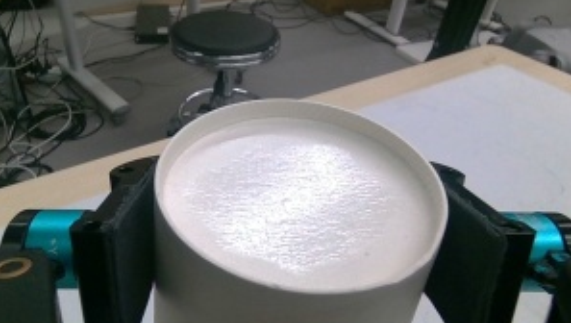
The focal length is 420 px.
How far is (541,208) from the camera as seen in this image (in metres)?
0.405

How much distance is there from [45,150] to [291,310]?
4.849 feet

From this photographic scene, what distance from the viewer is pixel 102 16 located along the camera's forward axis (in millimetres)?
2259

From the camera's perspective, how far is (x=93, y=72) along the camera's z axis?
1767mm

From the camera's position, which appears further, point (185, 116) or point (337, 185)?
point (185, 116)

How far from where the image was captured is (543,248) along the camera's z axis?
84mm

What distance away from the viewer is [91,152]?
1.342 meters

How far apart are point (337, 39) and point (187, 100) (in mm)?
1026

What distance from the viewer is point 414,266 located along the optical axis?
7.6 cm

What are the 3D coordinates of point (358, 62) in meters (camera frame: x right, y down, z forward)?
(0.351, -0.484, 2.119)

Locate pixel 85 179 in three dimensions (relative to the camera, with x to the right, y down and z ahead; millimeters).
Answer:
(-181, 16, 362)

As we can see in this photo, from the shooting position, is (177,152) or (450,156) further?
(450,156)

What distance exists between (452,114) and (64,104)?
142.1 centimetres

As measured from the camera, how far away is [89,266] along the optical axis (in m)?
0.072

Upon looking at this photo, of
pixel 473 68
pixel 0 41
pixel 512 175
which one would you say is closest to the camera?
pixel 512 175

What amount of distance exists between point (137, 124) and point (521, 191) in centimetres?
133.7

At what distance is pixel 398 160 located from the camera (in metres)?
0.102

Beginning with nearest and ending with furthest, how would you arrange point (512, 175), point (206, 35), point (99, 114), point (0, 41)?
point (512, 175) < point (206, 35) < point (0, 41) < point (99, 114)

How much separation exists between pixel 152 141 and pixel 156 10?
3.710ft

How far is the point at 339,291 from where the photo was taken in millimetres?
69

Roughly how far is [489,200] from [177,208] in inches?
14.81

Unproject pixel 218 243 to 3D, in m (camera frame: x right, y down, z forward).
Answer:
(-0.013, 0.015, 0.076)

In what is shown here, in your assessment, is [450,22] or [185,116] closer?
[450,22]
